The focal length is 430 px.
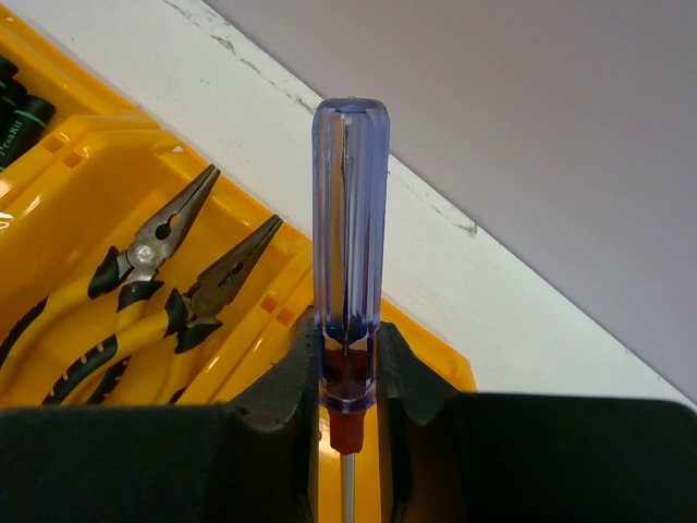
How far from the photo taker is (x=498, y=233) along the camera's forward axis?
336mm

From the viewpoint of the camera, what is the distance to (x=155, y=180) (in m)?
0.24

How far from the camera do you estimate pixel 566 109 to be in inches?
9.03

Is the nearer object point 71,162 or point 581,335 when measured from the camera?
point 71,162

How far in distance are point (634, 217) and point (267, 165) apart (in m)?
0.24

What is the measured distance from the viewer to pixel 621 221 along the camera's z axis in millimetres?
266

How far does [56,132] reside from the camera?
0.19m

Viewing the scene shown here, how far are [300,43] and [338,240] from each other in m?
0.25

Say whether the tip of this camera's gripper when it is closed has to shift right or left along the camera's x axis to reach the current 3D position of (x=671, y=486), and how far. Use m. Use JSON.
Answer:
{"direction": "right", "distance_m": 0.025}

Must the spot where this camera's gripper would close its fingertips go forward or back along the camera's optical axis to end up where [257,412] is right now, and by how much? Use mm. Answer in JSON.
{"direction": "back", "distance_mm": 76}

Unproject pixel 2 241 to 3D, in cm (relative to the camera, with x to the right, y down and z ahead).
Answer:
(-14.8, -1.0, 17.9)

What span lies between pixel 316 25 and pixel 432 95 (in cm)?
9.0

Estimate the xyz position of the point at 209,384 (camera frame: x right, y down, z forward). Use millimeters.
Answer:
(-63, 52, 187)

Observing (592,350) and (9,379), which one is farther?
(592,350)

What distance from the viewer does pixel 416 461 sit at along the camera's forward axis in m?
0.07

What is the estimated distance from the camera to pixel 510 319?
329 mm

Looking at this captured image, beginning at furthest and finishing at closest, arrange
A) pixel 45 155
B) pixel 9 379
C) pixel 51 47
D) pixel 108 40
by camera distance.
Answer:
pixel 108 40, pixel 51 47, pixel 9 379, pixel 45 155

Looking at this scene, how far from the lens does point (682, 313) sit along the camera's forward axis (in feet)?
0.98

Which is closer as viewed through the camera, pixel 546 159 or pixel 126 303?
pixel 126 303

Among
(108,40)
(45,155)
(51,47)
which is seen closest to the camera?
(45,155)

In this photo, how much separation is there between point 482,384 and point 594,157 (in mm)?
169

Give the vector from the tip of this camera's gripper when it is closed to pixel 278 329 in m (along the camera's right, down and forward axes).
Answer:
(-0.033, 0.007, 0.053)

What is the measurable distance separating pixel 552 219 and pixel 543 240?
24 mm

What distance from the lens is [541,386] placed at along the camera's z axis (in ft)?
1.06

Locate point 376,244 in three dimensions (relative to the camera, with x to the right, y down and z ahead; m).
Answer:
(0.006, -0.005, 0.109)

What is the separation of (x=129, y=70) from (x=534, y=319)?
345 mm

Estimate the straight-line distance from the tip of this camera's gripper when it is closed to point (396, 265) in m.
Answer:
0.17
